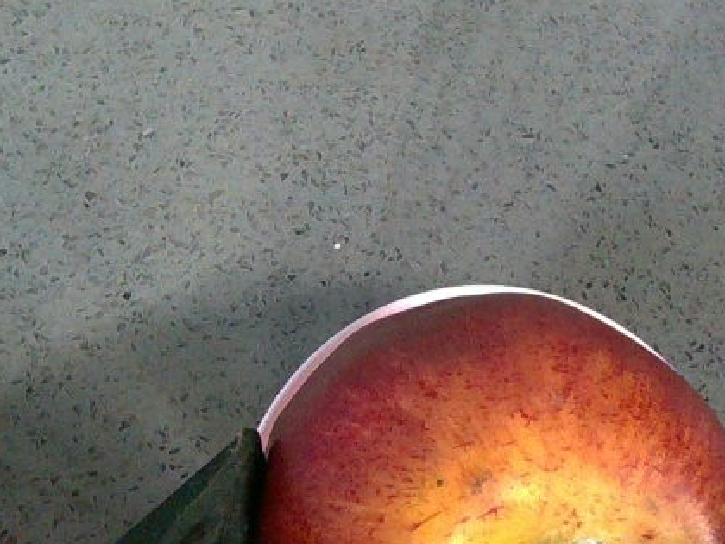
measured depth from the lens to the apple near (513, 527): 7.5 centimetres.
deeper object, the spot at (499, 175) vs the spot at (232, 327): The spot at (499, 175).
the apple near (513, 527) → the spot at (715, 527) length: 2.6 centimetres.
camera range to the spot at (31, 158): 21.8 centimetres.
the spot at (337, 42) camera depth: 25.3 centimetres.
